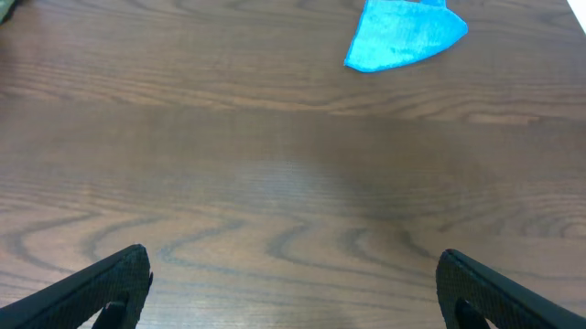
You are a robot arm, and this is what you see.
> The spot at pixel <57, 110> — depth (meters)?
0.458
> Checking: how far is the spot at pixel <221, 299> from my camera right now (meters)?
0.351
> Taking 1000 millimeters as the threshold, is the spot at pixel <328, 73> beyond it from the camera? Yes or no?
No
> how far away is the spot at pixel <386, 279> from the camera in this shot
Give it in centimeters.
36.5
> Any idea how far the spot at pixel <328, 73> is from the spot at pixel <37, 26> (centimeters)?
53.2
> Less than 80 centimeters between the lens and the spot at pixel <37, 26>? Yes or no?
Yes
